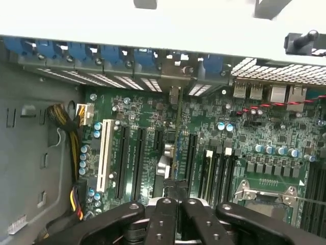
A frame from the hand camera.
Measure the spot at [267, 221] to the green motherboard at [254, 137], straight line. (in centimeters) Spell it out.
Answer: sixteen centimetres
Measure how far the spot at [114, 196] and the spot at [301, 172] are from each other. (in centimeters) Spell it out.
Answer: twenty-three centimetres
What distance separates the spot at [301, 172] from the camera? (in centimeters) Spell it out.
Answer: twenty-three centimetres
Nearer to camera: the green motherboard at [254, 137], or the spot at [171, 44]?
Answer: the spot at [171, 44]
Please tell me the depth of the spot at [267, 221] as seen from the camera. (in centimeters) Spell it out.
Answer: nine centimetres
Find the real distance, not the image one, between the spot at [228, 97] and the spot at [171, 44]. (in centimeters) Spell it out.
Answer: sixteen centimetres
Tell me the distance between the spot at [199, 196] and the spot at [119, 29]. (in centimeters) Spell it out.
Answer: twenty-one centimetres
